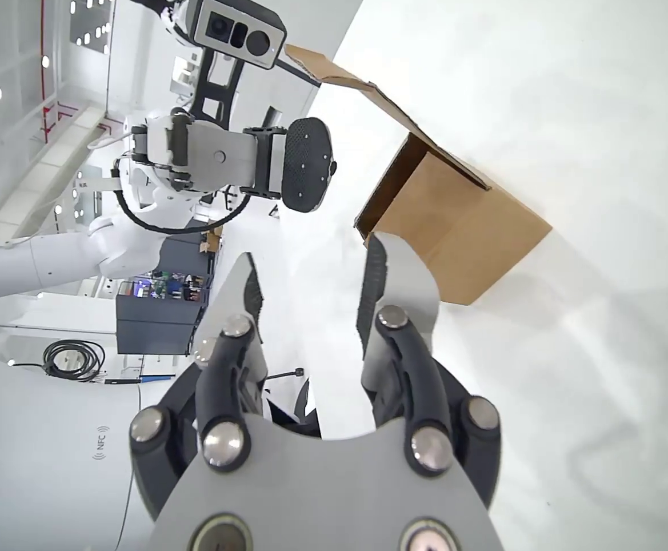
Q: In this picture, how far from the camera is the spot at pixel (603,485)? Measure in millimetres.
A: 132 mm
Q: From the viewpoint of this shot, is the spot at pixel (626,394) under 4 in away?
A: no
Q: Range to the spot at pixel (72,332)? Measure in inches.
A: 166.3 in
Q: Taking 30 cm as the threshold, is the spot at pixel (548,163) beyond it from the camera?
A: no
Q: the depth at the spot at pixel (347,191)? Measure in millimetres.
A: 397 mm
